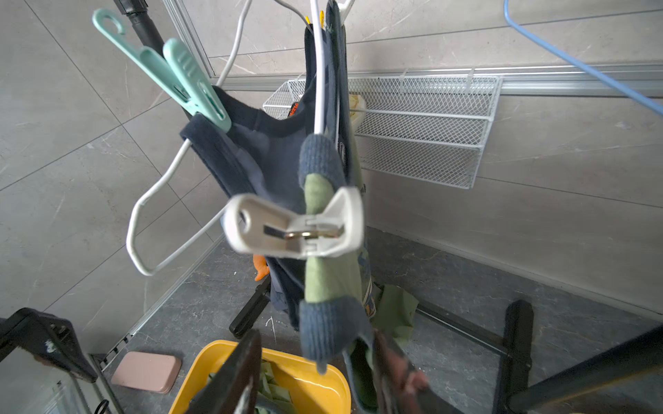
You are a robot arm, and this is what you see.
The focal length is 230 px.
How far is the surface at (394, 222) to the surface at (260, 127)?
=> approximately 0.60 m
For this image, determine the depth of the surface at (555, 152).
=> approximately 0.40 m
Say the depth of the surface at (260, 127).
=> approximately 0.19 m
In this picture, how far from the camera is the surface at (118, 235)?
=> approximately 0.65 m
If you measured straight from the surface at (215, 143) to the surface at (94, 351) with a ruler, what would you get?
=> approximately 0.89 m
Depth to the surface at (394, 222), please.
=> approximately 0.72 m
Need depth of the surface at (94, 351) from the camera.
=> approximately 0.67 m
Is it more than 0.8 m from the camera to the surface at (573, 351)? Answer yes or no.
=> no
